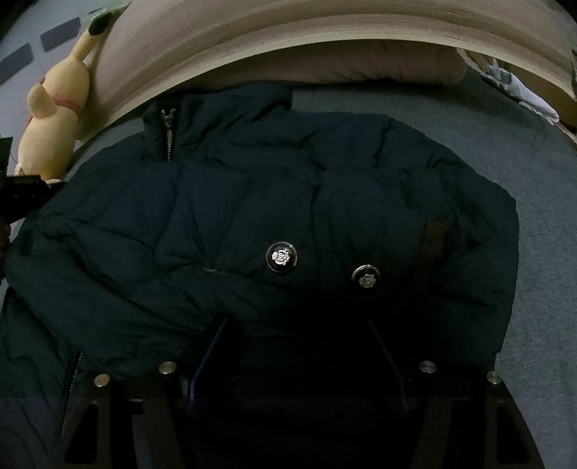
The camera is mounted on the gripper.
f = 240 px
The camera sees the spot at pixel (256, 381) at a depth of 11 cm.
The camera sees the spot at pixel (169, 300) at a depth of 15 cm.
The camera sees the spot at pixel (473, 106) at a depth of 24 cm.
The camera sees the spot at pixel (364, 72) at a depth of 30 cm.
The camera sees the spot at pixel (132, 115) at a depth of 40 cm.
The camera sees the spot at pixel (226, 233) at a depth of 16 cm.
